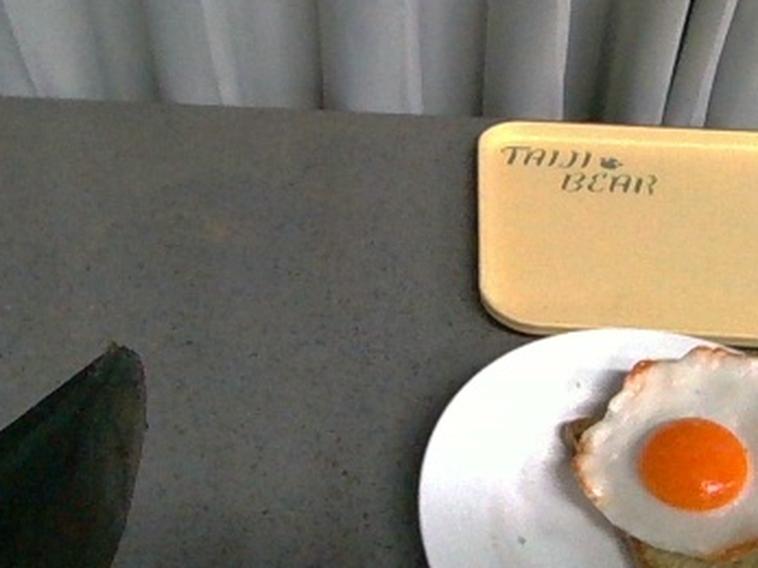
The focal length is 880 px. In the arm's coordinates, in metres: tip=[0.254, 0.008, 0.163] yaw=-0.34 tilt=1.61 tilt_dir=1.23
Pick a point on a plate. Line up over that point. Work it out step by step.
Plate: at (520, 558)
Spot straight below the gripper: below the image
Offset right in the image ≈ 0.043 m
Offset up in the image ≈ 0.163 m
Image right, in the arm's axes = (cos(yaw), sin(yaw)) = (cos(-0.34), sin(-0.34)) = (0.943, -0.333)
Image up, in the arm's axes = (-sin(yaw), cos(yaw)) = (0.333, 0.943)
Move = offset right × image right + offset up × image up = 0.043 × (0.943, -0.333) + 0.163 × (0.333, 0.943) = (0.095, 0.139) m
Target = tip + move = (0.254, 0.008) + (0.095, 0.139) = (0.349, 0.147) m
Distance to move = √(0.095² + 0.139²) = 0.168 m
Lined up before the move (within 0.02 m)? 0.168 ≥ 0.02, so no
